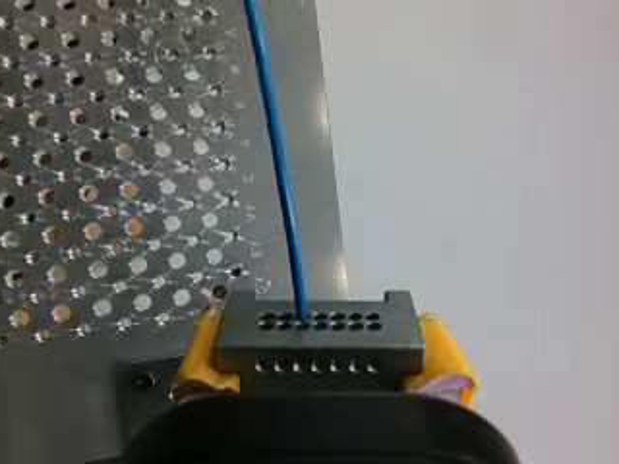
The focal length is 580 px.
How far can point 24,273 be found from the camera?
29.6cm

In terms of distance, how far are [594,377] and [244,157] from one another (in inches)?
10.80

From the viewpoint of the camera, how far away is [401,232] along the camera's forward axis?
363 millimetres

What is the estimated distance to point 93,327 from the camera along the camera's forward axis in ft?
0.988

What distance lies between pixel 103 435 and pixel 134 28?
0.214 meters

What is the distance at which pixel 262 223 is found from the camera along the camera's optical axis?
0.321m

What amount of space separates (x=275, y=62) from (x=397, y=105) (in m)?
0.081

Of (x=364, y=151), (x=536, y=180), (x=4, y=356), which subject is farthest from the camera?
(x=536, y=180)

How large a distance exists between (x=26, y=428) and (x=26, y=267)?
0.081 metres

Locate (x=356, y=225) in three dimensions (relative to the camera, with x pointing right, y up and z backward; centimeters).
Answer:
(2.9, 0.4, -35.4)

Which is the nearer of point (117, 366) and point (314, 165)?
point (117, 366)

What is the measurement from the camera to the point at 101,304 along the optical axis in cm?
30.2

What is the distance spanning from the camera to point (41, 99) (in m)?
0.302

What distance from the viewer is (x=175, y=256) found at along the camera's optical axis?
311 millimetres

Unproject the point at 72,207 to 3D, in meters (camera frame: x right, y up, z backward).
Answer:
(-0.122, 0.012, -0.302)

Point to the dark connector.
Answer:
(316, 335)

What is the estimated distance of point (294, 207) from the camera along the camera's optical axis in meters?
0.325

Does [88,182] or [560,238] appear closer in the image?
[88,182]
